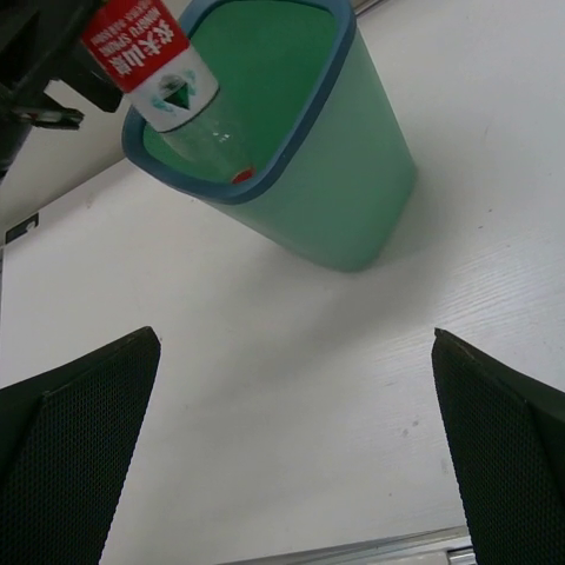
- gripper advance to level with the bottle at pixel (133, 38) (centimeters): 23.4
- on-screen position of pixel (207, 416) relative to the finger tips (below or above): below
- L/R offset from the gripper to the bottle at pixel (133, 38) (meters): left: 0.113
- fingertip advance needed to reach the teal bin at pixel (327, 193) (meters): 0.254
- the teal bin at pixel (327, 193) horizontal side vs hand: right
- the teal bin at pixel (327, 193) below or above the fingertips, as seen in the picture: above
